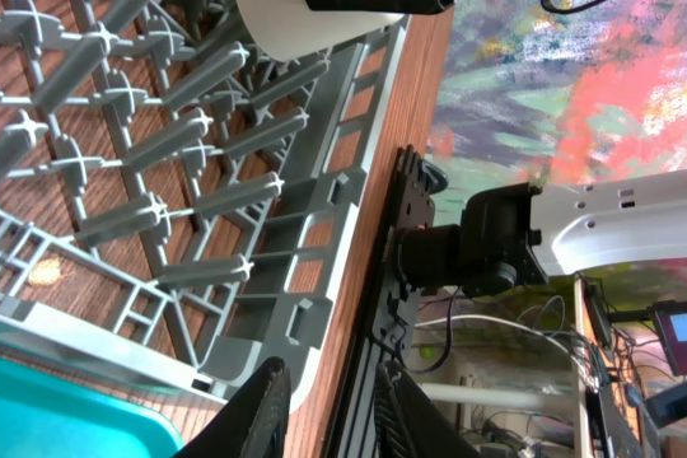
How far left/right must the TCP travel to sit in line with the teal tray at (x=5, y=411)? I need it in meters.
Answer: It's 0.159 m left.
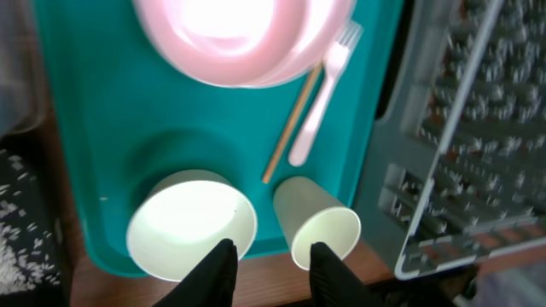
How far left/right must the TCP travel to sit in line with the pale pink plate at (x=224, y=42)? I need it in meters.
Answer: It's 0.042 m left.
